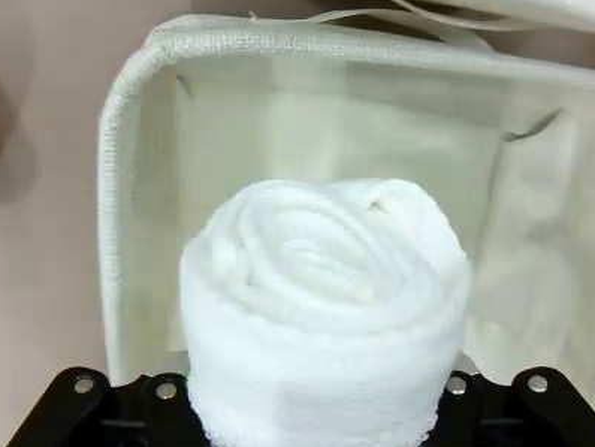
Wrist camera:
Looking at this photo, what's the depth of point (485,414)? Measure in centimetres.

10.3

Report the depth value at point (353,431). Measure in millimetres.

90

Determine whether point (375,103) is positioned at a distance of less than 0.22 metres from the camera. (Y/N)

N

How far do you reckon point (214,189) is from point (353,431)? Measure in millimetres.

200

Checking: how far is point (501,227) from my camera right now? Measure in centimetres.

30.1

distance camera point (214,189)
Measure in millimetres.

276

